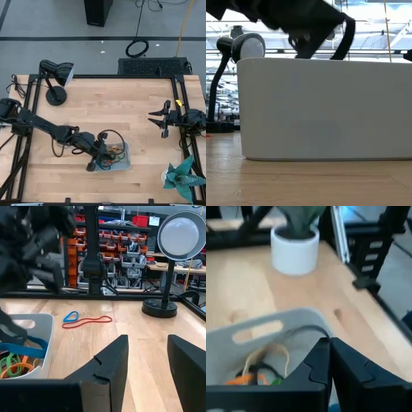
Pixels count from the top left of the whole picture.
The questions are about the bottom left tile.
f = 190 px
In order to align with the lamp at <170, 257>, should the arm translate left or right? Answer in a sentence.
For alignment with the lamp at <170, 257>, the direction of travel is right.

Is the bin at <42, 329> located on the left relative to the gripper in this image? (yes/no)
yes

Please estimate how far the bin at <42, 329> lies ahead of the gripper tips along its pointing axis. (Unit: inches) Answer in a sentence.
For the fingertips to be even with the bin at <42, 329>, the arm must advance 8.9 inches.

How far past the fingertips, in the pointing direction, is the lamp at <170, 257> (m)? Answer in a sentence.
In the pointing direction, the distance still to close between the jaws and the lamp at <170, 257> is 0.425 meters.

